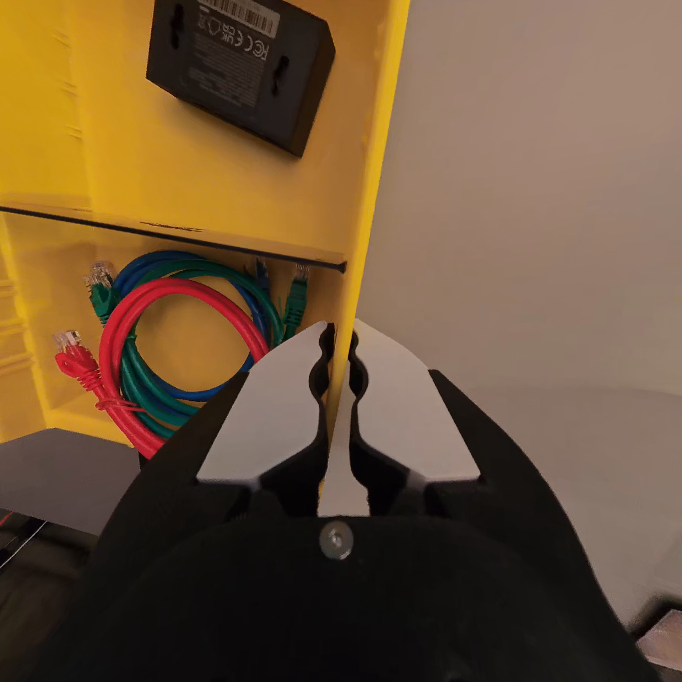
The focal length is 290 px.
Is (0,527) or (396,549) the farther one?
(0,527)

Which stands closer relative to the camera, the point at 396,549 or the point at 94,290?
the point at 396,549

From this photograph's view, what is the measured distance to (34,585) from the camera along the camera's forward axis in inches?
14.15

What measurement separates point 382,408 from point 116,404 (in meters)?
0.186

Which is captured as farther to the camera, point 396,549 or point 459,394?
point 459,394

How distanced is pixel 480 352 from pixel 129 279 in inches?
9.21

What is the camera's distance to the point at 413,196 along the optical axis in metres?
0.170

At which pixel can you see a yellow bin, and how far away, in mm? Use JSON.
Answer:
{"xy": [372, 177], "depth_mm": 91}

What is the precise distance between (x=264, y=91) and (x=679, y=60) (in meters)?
0.196

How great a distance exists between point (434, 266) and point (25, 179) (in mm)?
243

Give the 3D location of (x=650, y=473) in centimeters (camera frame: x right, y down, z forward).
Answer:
(21.6, 9.2, 19.9)

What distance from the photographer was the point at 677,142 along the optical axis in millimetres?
144

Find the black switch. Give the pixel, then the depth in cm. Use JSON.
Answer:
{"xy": [239, 70], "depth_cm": 13.1}

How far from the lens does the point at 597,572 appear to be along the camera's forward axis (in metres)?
0.233

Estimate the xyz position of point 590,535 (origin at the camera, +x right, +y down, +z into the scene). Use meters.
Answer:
(0.194, 0.151, 0.223)

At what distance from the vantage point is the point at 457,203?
0.168 metres

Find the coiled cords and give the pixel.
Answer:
[184,332]

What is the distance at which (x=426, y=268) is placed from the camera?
18.2 centimetres

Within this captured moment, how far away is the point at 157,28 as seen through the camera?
127mm

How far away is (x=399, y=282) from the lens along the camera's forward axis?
7.36 inches
